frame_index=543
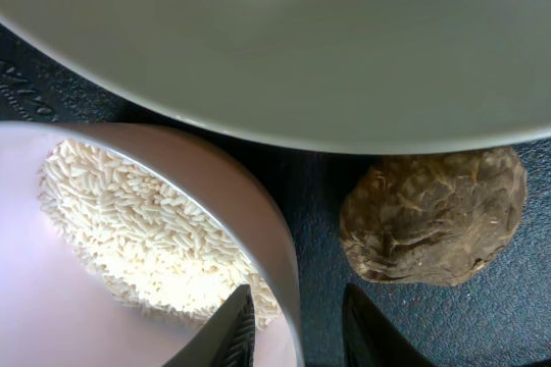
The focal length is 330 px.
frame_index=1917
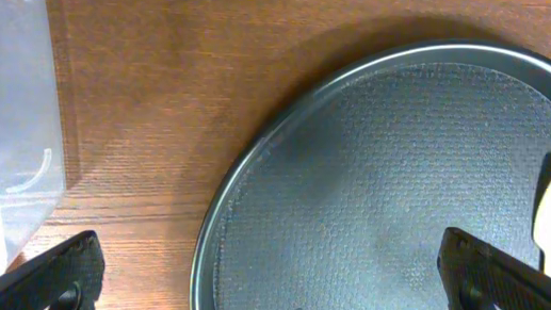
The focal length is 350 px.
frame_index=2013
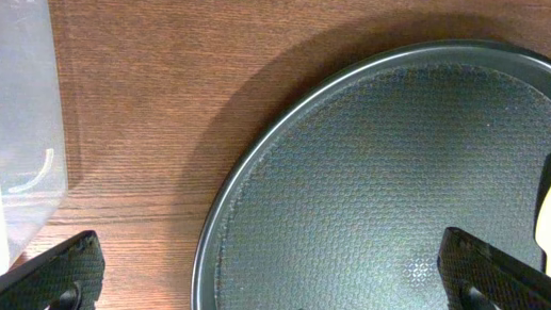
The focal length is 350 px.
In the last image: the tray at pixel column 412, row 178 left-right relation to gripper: right
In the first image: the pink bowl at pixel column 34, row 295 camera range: 12.1 cm
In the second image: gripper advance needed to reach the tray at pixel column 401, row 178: 15.0 cm
